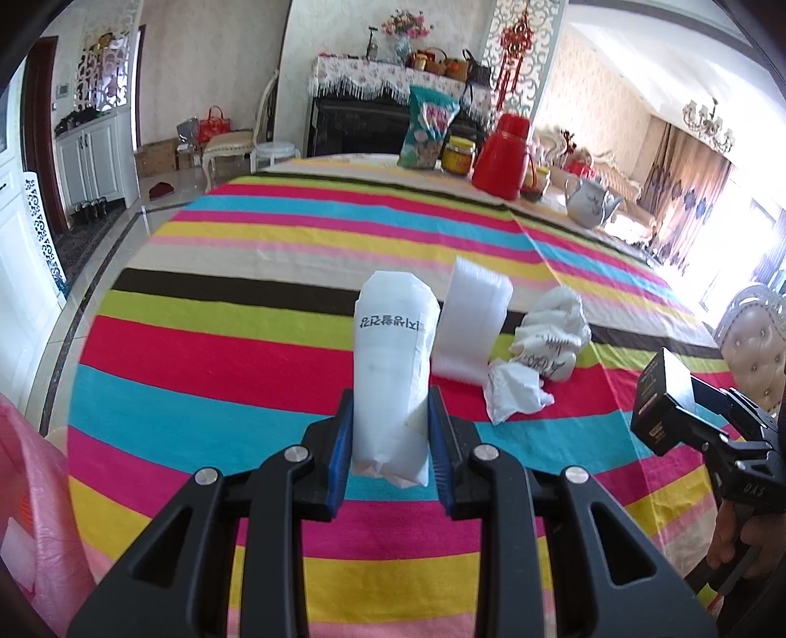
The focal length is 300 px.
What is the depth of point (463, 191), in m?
0.685
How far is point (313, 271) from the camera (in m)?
0.344
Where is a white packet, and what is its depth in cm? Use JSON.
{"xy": [397, 311], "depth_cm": 13.1}
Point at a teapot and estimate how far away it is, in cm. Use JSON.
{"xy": [590, 204], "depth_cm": 70.1}
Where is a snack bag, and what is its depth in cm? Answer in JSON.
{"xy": [432, 109], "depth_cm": 63.7}
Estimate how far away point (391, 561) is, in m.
0.148
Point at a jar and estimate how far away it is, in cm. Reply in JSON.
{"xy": [460, 149], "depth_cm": 73.3}
